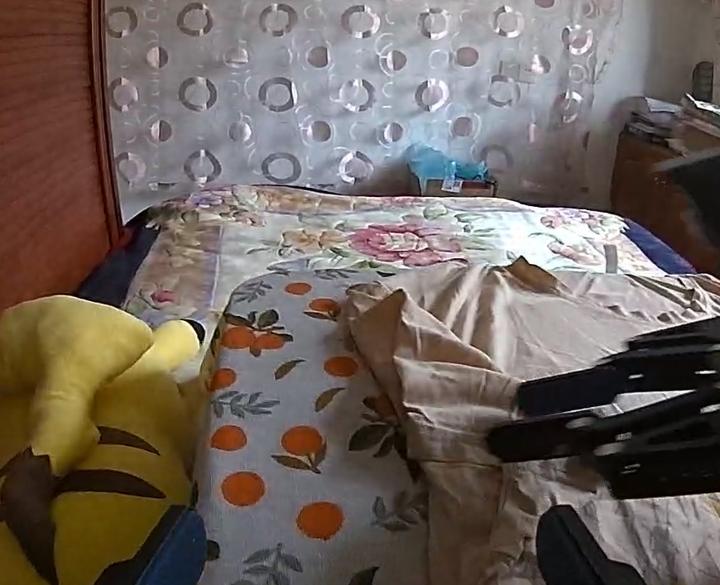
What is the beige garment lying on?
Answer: The beige garment is lying on top of the covers on the bed, partly over the cloth printed with oranges.
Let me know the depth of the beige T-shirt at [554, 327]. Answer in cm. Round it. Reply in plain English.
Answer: Roughly 35 cm.
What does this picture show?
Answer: It shows a bed with a beige garment, patterned covers and a yellow plush toy on it, with dark gripper parts in the foreground.
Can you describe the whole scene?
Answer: A bed with a floral cover stands in front of a pale curtain patterned with circles, and a cloth printed with oranges, a beige garment and a yellow plush toy lie on it. A reddish-brown wooden panel is on the left, and books or papers are piled on brown furniture at the right. Dark gripper parts reach in from the right and bottom edges.
